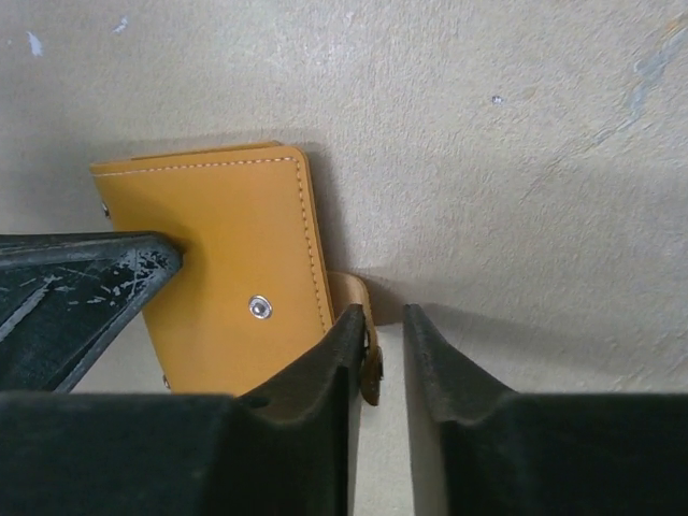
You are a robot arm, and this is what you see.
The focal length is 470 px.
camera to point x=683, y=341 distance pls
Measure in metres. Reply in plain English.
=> The distance from the camera to point x=683, y=341 is 0.125 m.
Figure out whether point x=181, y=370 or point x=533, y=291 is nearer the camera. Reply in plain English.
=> In the depth comparison of point x=533, y=291 and point x=181, y=370, the closer one is point x=533, y=291.
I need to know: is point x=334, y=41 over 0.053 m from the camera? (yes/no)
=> Yes
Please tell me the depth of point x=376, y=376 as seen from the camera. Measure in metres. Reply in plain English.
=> The camera depth at point x=376, y=376 is 0.147 m.
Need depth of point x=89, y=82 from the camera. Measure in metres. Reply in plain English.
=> The distance between the lens and point x=89, y=82 is 0.164 m.
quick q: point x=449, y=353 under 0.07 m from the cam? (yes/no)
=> No
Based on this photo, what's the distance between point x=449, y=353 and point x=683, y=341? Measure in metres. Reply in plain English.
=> Point x=449, y=353 and point x=683, y=341 are 0.079 m apart.
